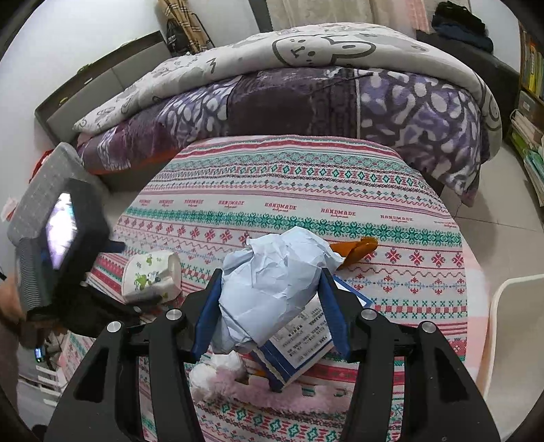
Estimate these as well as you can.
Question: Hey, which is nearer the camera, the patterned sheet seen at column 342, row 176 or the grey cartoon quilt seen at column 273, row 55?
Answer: patterned sheet

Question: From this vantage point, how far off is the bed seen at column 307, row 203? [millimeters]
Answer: 260

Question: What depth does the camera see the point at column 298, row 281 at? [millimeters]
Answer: 106

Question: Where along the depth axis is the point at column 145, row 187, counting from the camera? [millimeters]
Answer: 401

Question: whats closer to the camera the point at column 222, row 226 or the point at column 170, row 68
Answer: point at column 222, row 226

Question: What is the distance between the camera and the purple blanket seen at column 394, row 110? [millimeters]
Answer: 283

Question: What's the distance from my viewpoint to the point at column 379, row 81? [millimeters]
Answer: 278

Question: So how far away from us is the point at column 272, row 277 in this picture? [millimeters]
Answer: 104

